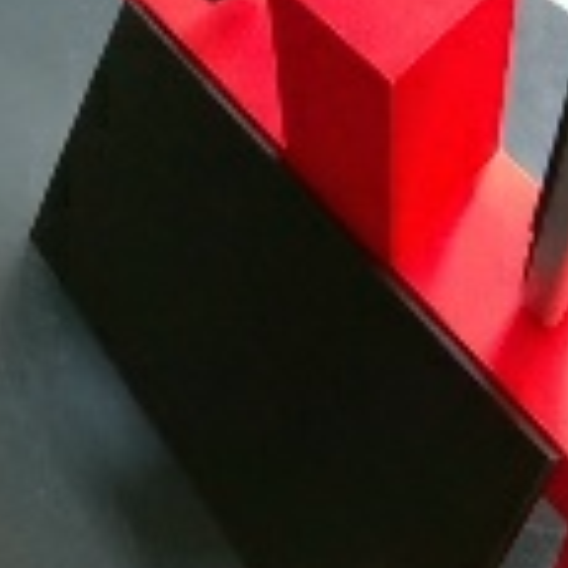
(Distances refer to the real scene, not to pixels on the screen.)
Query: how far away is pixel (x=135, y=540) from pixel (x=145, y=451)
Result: 2.2 cm
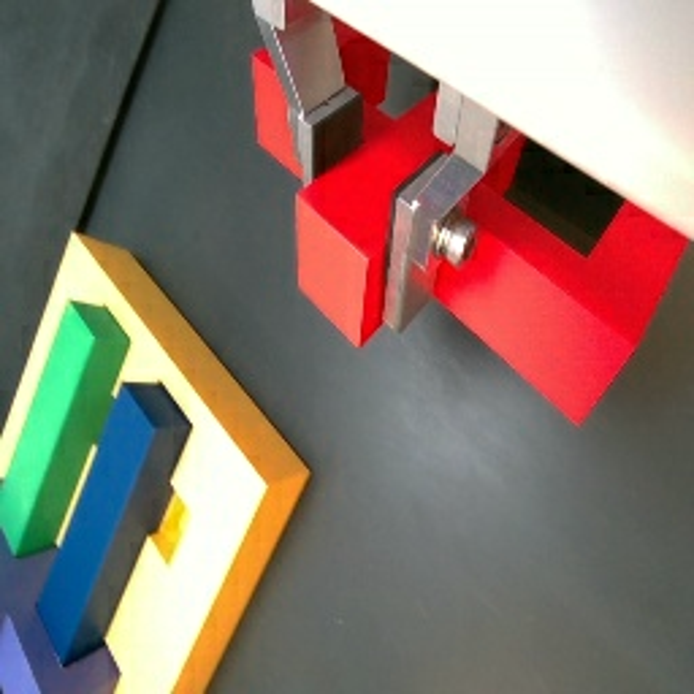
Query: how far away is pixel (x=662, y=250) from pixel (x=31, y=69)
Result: 45.9 cm
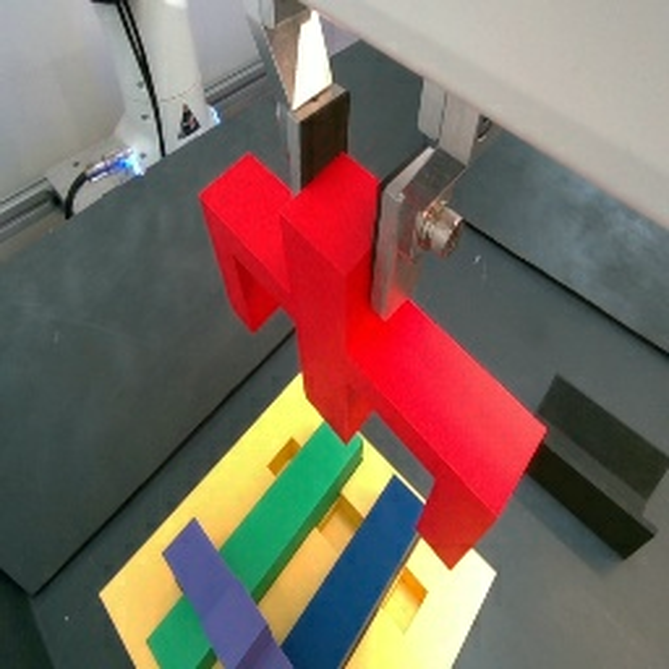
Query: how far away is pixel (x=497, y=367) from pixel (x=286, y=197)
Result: 40.1 cm
